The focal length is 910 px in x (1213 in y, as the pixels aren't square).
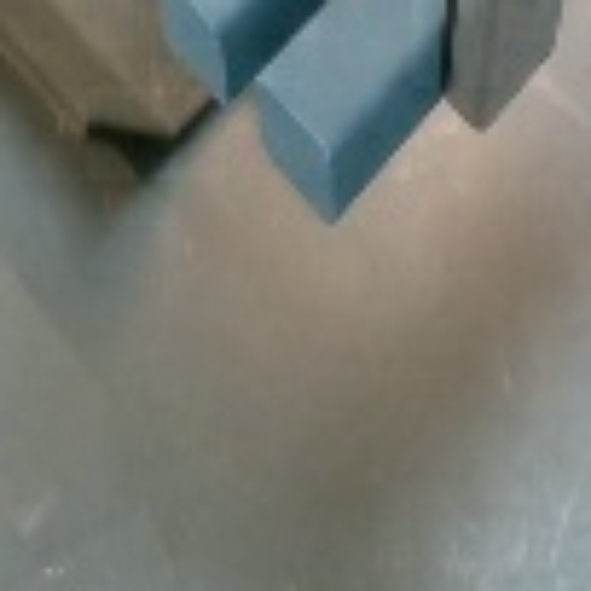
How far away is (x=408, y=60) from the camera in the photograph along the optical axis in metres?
0.122

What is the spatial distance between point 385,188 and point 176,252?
0.222ft

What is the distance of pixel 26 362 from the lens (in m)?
0.273

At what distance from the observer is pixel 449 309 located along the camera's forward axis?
0.895ft

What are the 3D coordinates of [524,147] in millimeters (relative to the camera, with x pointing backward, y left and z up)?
(-294, -76, 37)

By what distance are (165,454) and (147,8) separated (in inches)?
4.80

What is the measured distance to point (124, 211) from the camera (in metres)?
0.291

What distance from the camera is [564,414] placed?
259 millimetres

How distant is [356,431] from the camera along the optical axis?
0.852 feet

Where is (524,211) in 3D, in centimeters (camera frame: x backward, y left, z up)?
(-28.4, -7.3, 2.0)

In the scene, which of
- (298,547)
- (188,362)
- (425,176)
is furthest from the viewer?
(425,176)

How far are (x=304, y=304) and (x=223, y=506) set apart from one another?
0.051 metres

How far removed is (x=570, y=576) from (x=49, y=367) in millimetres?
152

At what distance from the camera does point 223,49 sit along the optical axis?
0.127 meters

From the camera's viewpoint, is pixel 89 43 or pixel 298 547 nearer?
pixel 298 547

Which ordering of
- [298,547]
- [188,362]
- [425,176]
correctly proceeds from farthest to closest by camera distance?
1. [425,176]
2. [188,362]
3. [298,547]

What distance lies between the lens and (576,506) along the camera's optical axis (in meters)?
0.248

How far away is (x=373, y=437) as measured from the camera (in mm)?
259

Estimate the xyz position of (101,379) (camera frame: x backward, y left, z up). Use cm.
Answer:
(-27.0, 5.6, -1.8)

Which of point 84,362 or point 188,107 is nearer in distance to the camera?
point 84,362

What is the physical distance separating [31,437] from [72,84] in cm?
7.8

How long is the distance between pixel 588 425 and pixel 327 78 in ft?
0.539

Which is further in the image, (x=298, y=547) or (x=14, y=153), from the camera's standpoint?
(x=14, y=153)
